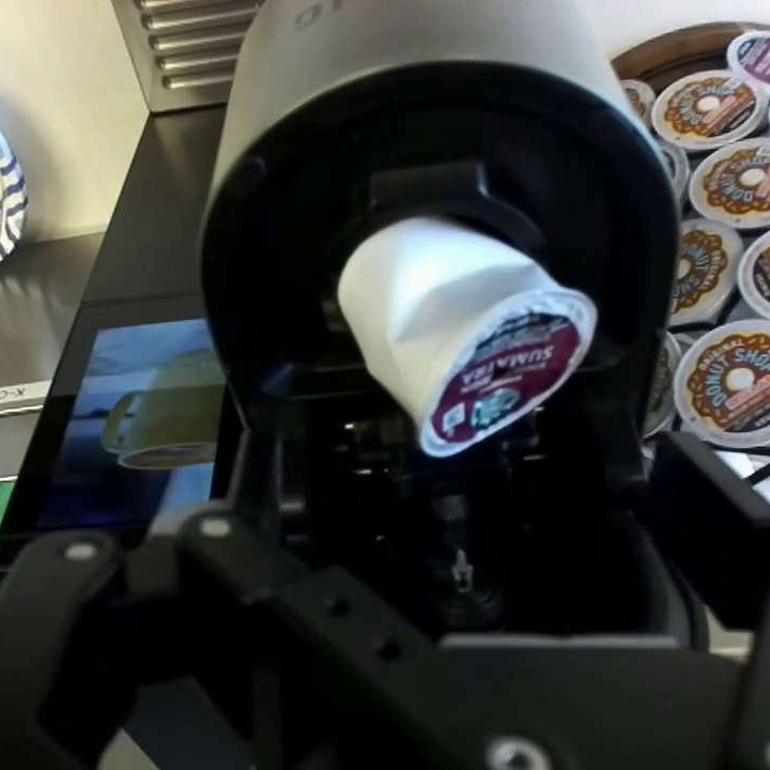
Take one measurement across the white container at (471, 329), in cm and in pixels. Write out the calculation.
True size ≈ 4.4 cm
Edges: (374, 377), (537, 265)
Size in pixels = √((537 - 374)² + (377 - 265)²) = 198 px
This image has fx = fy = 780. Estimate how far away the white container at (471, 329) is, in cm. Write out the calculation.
Depth = focal length · true size / size in pixels = 780 · 4.4 / 198 = 17.3 cm
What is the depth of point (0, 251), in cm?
51.7
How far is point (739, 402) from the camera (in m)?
0.296
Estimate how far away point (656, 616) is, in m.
0.184
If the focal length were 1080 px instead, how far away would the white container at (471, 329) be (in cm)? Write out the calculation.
Depth = focal length · true size / size in pixels = 1080 · 4.4 / 198 = 24.0 cm
